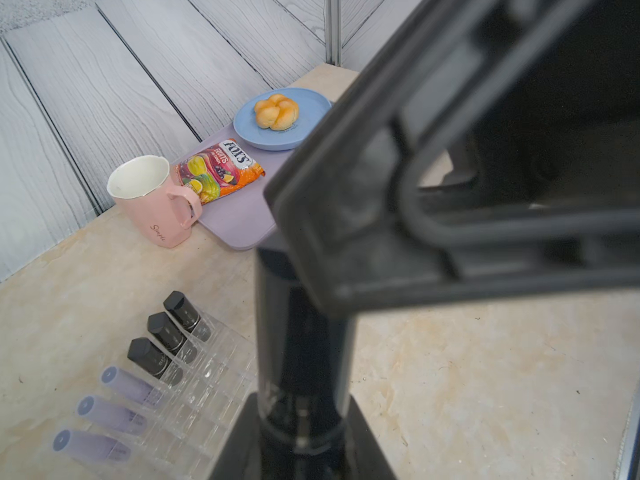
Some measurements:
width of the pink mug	7 centimeters
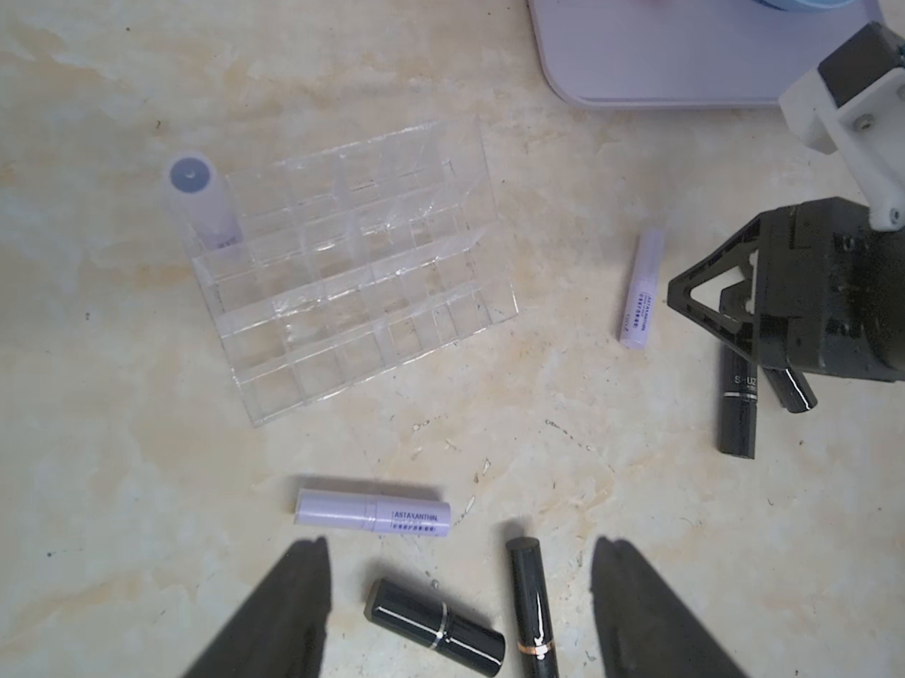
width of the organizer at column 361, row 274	12 centimeters
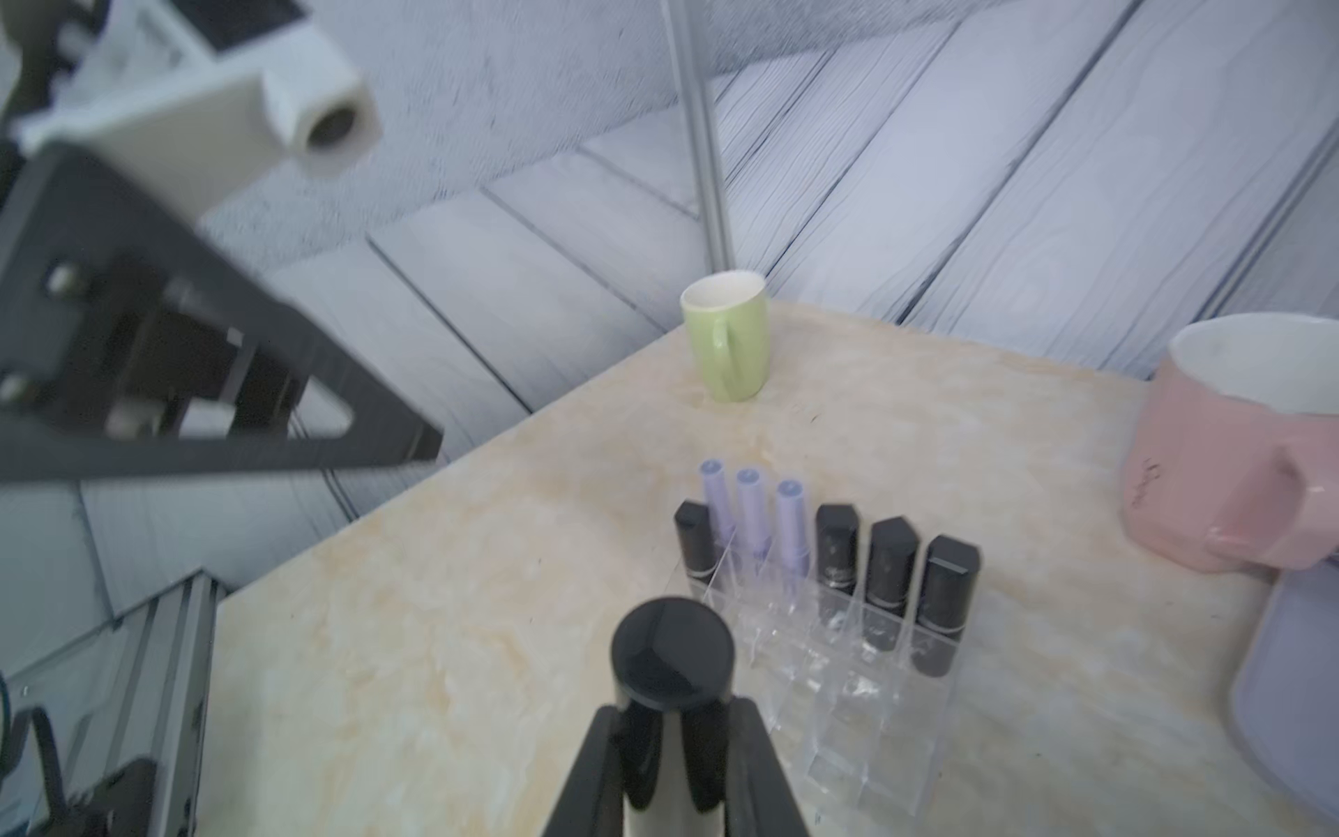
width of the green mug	7 centimeters
